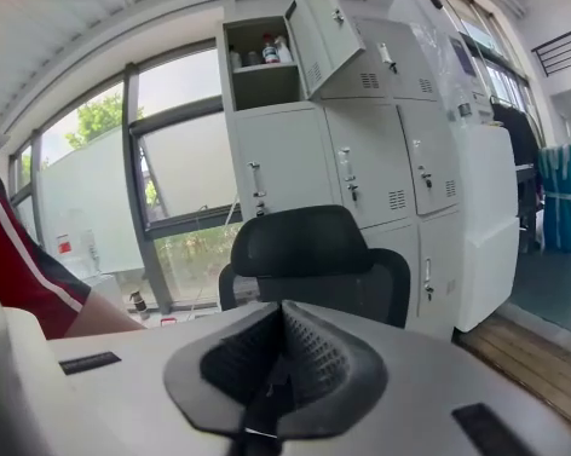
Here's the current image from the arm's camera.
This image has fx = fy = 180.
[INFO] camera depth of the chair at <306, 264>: 468 mm.
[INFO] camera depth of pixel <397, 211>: 603 mm.
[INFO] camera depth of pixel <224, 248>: 1368 mm.
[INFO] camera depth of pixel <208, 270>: 1388 mm.
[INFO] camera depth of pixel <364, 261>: 403 mm.
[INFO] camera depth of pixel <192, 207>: 1357 mm.
